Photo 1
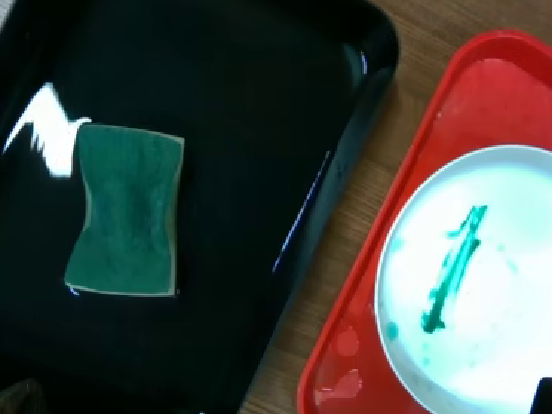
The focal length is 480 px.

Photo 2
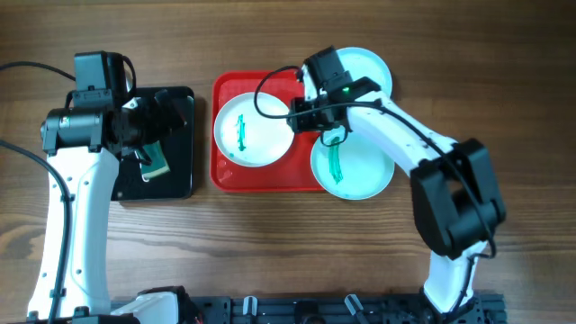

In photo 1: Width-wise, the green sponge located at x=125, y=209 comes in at 4.7 cm.
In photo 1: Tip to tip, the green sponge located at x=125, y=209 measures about 8.7 cm.
